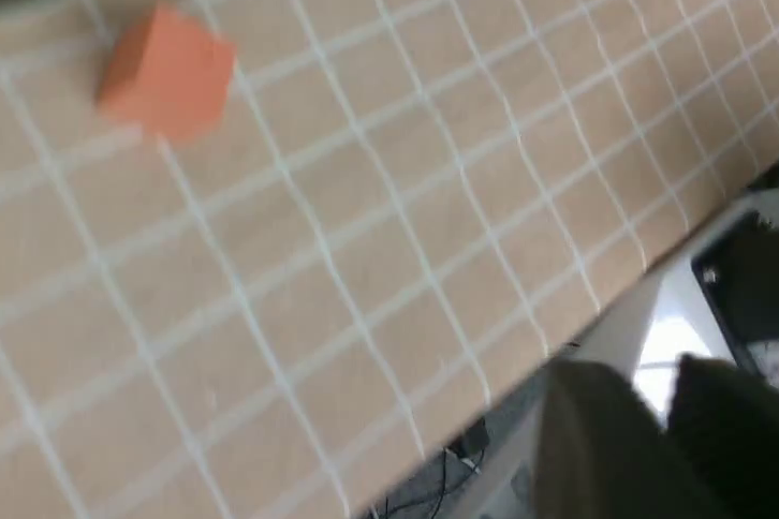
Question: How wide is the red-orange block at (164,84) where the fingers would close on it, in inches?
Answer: 1.7

